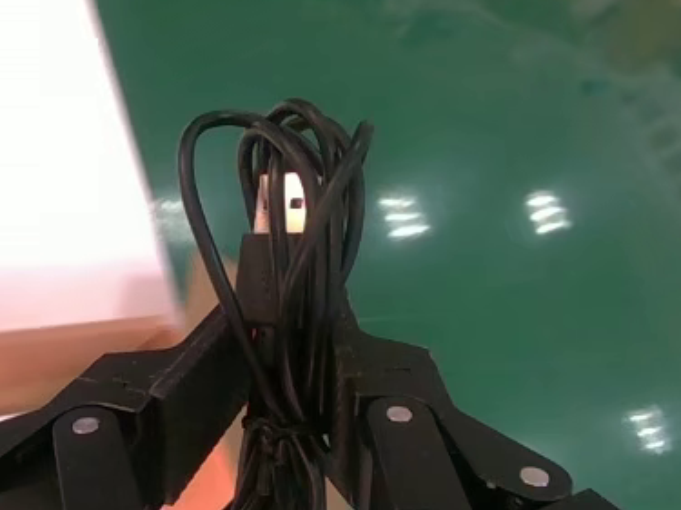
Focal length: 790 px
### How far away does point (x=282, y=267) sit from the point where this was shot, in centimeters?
Approximately 14.5 cm.

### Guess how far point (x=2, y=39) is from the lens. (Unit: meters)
0.434 m.

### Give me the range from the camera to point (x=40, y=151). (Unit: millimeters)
About 419 mm from the camera.

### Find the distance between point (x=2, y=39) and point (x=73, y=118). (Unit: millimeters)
Looks like 58 mm.

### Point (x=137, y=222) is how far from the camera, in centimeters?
The depth is 44.5 cm.

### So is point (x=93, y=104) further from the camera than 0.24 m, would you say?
Yes.

